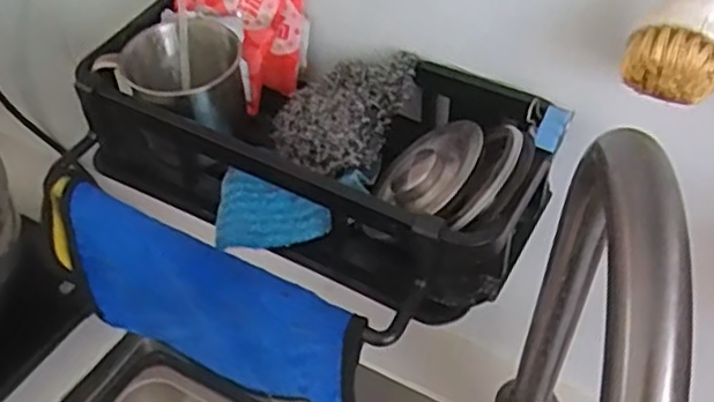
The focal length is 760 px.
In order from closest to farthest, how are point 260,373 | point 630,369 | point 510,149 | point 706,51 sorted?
point 630,369, point 706,51, point 510,149, point 260,373

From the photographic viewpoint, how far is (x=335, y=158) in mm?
436

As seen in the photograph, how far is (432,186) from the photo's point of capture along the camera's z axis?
0.415 meters

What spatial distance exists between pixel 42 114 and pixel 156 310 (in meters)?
0.433

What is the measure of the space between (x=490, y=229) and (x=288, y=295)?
10.9cm

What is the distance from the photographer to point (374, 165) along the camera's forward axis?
45.6cm

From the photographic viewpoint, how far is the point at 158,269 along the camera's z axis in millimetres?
438

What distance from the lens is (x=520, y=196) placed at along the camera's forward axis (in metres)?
0.386

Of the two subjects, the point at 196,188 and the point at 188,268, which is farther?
the point at 196,188

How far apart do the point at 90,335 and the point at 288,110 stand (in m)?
0.301

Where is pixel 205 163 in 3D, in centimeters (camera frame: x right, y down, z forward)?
(-9.8, -2.4, 48.9)

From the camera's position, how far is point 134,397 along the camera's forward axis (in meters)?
0.641

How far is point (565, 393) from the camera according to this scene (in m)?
0.499

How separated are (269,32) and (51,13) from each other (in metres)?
0.353

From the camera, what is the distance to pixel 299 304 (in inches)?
15.48

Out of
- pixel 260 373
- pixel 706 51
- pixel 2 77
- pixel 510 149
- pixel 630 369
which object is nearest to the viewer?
pixel 630 369

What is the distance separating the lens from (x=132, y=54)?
1.539 feet

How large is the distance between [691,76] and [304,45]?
0.252 metres

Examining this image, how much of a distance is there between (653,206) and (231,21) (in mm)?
345

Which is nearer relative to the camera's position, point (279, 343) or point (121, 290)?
point (279, 343)

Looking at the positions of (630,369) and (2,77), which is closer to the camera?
(630,369)

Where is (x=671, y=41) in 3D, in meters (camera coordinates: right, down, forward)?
(0.138, -0.070, 0.332)

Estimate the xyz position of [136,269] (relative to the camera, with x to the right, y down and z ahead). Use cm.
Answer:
(-13.1, 4.1, 45.1)
